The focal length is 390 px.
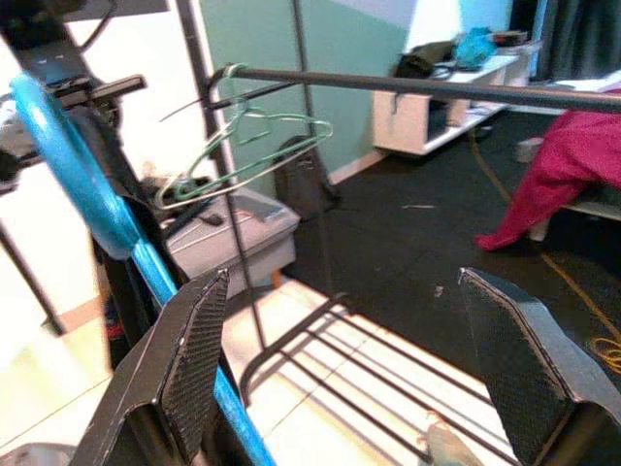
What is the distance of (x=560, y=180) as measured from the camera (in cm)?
104.1

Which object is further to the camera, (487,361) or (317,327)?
(317,327)

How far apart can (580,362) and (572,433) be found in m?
0.012

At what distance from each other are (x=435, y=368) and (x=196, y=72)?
87.5 cm

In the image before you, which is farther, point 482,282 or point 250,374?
point 250,374

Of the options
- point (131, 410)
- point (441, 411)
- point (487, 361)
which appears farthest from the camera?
point (441, 411)

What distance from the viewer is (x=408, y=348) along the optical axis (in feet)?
3.483

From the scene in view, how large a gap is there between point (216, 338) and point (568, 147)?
121.4cm

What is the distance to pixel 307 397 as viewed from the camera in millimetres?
974

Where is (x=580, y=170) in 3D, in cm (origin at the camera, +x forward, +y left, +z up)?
(102.7, -70.5, 15.4)

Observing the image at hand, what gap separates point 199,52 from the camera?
70.9 cm

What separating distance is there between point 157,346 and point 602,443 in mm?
83

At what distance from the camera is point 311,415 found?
934 mm

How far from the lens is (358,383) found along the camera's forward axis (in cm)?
99.0

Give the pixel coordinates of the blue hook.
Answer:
(88, 185)

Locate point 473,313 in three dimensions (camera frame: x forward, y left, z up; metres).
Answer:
(0.104, -0.043, -0.022)

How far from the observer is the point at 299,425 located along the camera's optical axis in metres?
0.913

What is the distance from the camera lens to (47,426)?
103.8 centimetres
